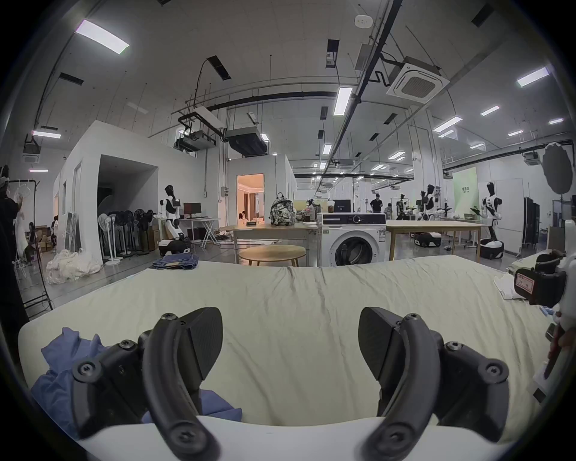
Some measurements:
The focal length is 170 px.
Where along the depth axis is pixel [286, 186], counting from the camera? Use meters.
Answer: 6.340 m
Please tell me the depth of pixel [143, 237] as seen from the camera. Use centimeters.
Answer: 339.7 cm
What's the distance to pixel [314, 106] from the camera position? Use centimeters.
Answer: 570.4 cm
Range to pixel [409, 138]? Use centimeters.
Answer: 541.3 cm
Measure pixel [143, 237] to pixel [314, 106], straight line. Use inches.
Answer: 294.0 in
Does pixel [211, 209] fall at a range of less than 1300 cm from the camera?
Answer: Yes
